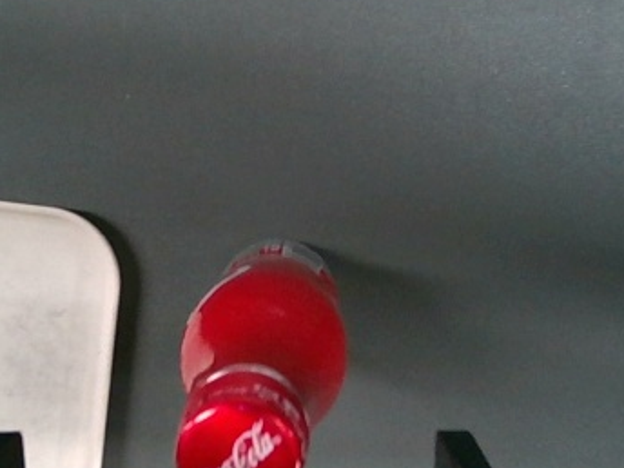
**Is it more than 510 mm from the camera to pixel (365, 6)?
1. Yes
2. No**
2

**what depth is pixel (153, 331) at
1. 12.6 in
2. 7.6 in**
1

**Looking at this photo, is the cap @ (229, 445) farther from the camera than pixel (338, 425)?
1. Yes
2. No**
2

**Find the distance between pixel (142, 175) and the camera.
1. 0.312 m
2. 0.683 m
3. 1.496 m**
1

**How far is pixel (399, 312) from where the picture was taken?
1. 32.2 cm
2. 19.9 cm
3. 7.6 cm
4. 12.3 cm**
1

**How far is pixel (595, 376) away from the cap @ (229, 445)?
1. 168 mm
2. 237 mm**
2

